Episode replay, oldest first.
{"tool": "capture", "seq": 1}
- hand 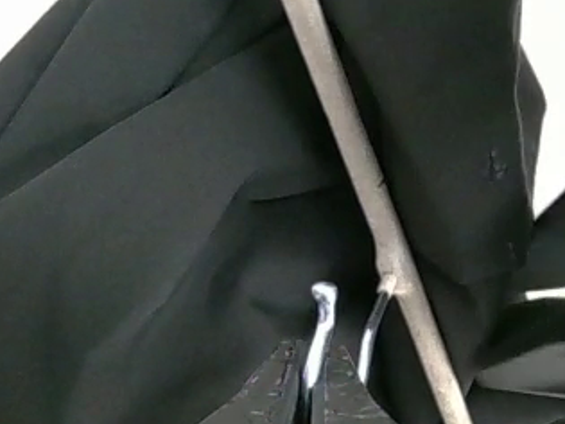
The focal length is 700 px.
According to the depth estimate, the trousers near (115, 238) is 0.199 meters from the camera.
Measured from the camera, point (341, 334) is 0.217 meters away.
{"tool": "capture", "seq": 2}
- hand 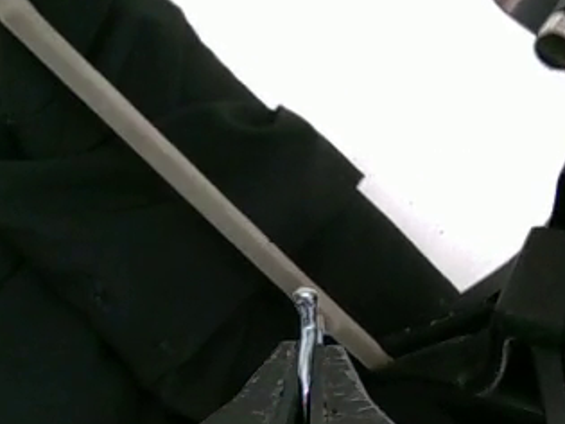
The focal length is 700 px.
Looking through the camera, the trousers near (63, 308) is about 0.234 meters away.
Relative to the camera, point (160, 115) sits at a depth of 0.246 meters.
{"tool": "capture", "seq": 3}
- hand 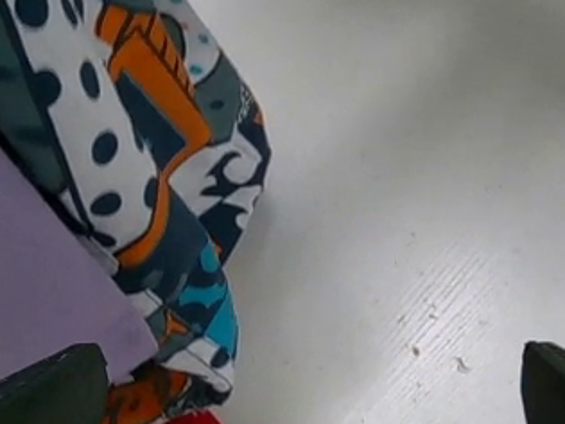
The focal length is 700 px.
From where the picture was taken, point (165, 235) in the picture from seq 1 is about 0.202 meters away.
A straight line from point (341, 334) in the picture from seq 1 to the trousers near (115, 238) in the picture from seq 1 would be 0.074 meters long.
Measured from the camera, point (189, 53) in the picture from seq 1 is 0.207 meters away.
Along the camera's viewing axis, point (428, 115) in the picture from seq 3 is 0.501 meters out.
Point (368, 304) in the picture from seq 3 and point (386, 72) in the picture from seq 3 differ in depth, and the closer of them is point (368, 304) in the picture from seq 3.
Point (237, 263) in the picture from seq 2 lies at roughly 0.241 meters from the camera.
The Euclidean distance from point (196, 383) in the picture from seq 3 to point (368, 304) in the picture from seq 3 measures 0.145 meters.
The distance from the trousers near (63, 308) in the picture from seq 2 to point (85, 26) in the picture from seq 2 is 0.092 meters.
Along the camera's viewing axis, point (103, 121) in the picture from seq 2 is 0.236 meters out.
